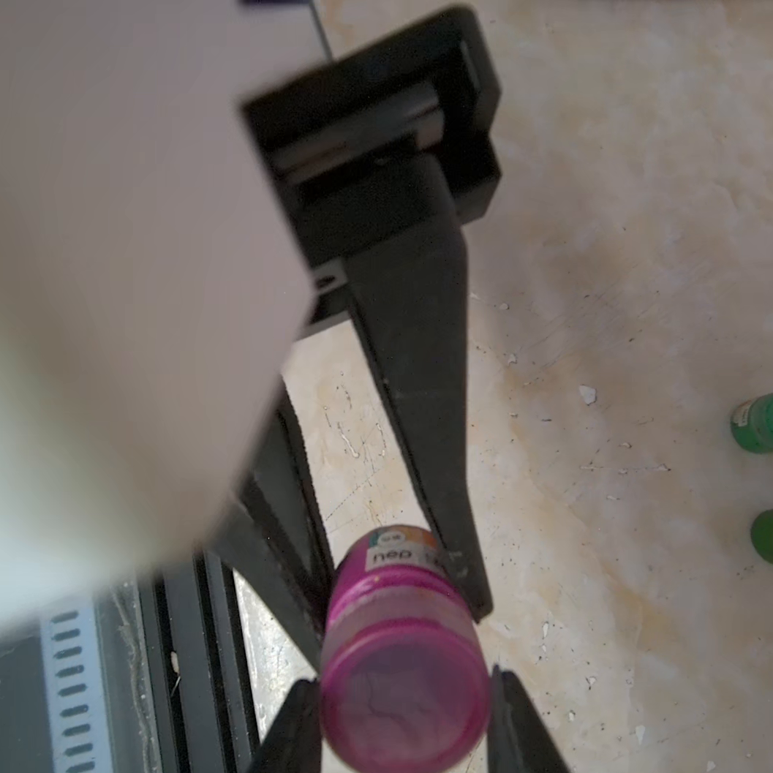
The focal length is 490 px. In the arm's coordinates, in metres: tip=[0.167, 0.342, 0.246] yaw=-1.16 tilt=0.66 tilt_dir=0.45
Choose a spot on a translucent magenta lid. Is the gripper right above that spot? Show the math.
Translucent magenta lid: at (404, 706)
Spot straight below the gripper: (399, 703)
Offset right in the picture ~ 0.001 m
Offset up in the picture ~ 0.002 m
Picture right, in the arm's axes = (cos(yaw), sin(yaw)) = (cos(-1.16), sin(-1.16)) = (0.399, -0.917)
Picture up, in the arm's axes = (-sin(yaw), cos(yaw)) = (0.917, 0.399)
Move = offset right * picture right + offset up * picture up = 0.001 * (0.399, -0.917) + 0.002 * (0.917, 0.399) = (0.002, 0.000) m
New position = tip + move = (0.167, 0.342) + (0.002, 0.000) = (0.169, 0.342) m
Length of the move = sqrt(0.002**2 + 0.000**2) = 0.002 m
Lined up (within 0.02 m)? 0.002 < 0.02, so yes
